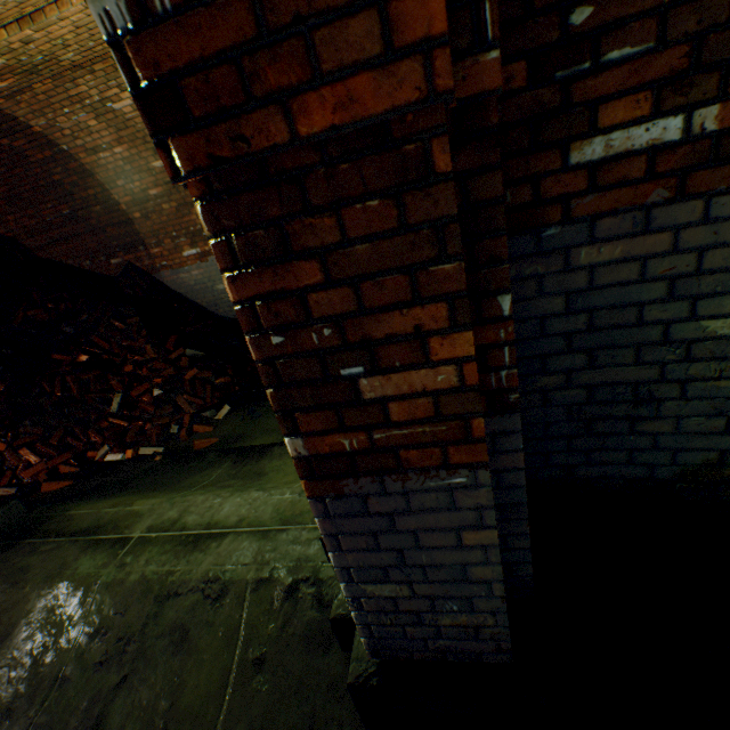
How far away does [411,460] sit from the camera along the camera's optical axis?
121 centimetres

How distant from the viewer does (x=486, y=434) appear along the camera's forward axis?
4.78 feet

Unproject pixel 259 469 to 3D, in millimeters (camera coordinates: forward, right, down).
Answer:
(4051, -1171, 1158)

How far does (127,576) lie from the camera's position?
2688mm

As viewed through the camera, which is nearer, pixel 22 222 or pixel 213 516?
pixel 213 516

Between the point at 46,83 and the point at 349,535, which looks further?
the point at 46,83

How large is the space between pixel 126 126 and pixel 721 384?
728cm

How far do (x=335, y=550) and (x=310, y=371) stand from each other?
791mm

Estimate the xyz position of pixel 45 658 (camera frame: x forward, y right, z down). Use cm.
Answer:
(248, -217, 200)

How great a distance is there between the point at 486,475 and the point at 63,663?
3.15 meters

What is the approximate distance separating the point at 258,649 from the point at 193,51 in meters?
2.76

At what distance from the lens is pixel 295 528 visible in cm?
273

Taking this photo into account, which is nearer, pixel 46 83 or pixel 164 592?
pixel 164 592

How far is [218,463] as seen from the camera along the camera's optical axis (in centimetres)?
442

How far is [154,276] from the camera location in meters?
7.26

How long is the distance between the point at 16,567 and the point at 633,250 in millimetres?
4787

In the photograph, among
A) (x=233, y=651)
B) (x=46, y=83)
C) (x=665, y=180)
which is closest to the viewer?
(x=665, y=180)

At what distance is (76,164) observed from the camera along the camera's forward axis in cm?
593

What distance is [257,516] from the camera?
9.67 feet

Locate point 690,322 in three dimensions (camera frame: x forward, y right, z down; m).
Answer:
(1.45, 1.30, -0.17)

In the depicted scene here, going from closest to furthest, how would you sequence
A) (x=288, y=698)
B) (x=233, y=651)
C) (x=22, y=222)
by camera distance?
(x=288, y=698), (x=233, y=651), (x=22, y=222)

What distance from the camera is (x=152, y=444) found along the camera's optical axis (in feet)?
18.5

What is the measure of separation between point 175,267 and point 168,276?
0.88ft
